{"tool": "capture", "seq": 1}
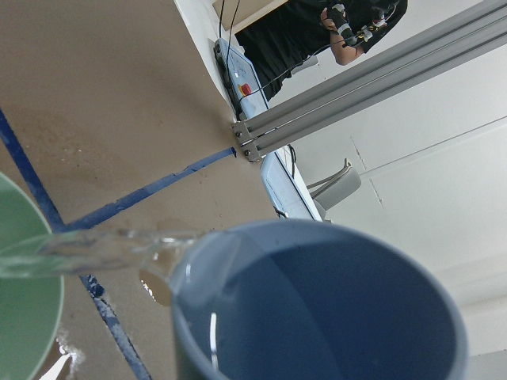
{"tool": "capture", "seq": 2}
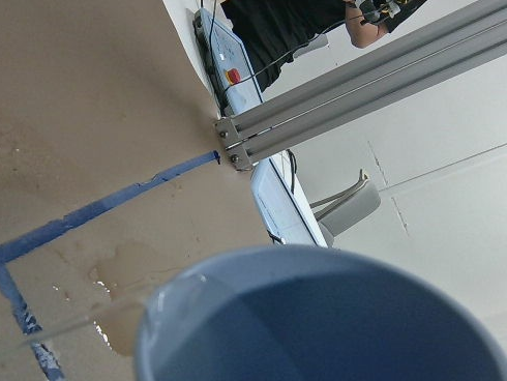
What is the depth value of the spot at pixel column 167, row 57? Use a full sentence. Relative to the camera, the spot at pixel column 167, row 57 sits at a depth of 55.0 centimeters.
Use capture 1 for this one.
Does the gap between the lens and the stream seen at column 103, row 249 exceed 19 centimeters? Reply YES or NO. YES
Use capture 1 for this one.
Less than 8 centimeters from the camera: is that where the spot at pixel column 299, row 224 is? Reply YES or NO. NO
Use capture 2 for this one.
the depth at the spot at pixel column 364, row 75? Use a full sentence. The distance between the lens and the spot at pixel column 364, row 75 is 53.0 centimeters.
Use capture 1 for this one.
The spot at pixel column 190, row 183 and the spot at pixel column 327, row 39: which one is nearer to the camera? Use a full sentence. Between the spot at pixel column 190, row 183 and the spot at pixel column 327, row 39, the lens is nearest to the spot at pixel column 190, row 183.
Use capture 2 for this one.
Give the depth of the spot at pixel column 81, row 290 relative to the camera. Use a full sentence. Seen from the camera, the spot at pixel column 81, row 290 lies at a depth of 29.1 centimeters.
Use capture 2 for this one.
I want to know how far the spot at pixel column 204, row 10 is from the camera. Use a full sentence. Judging by eye, the spot at pixel column 204, row 10 is 100.5 centimeters from the camera.
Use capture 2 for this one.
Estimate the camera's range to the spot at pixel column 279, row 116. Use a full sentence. The spot at pixel column 279, row 116 is at a depth of 56.3 centimeters.
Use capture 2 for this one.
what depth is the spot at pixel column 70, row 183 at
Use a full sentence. The camera is separated from the spot at pixel column 70, row 183 by 32.0 centimeters.
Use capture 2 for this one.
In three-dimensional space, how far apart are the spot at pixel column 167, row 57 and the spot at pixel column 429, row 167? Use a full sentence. The real-world distance between the spot at pixel column 167, row 57 and the spot at pixel column 429, row 167 is approximately 209.2 centimeters.
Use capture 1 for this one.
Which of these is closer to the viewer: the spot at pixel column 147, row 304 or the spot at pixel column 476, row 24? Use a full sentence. Between the spot at pixel column 147, row 304 and the spot at pixel column 476, row 24, the one closer to the camera is the spot at pixel column 147, row 304.
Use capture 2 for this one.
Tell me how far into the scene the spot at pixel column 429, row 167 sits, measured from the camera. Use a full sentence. The photo places the spot at pixel column 429, row 167 at a depth of 240.4 centimeters.
